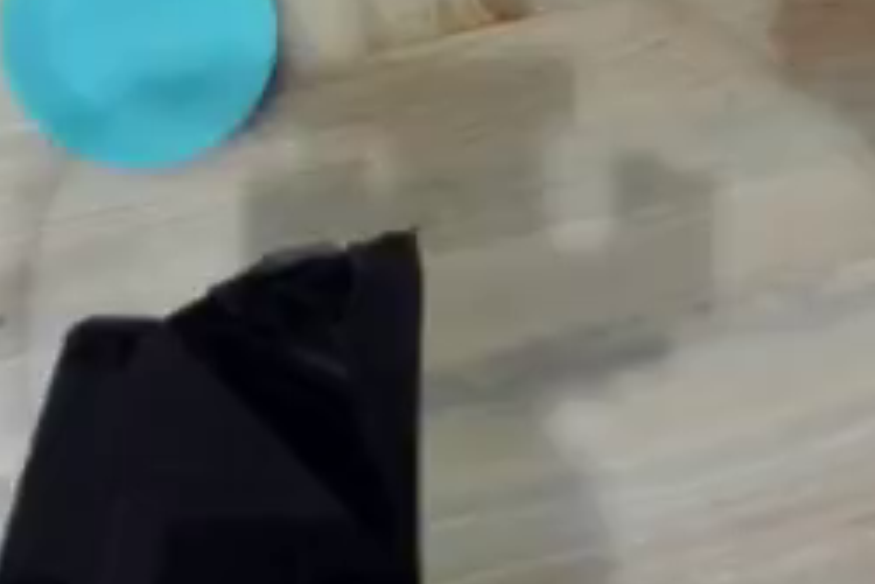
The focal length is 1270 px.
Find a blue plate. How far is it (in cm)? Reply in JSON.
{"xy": [138, 1], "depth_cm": 53.8}
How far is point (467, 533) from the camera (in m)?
0.55
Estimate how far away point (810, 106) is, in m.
0.56
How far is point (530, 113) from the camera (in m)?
0.55
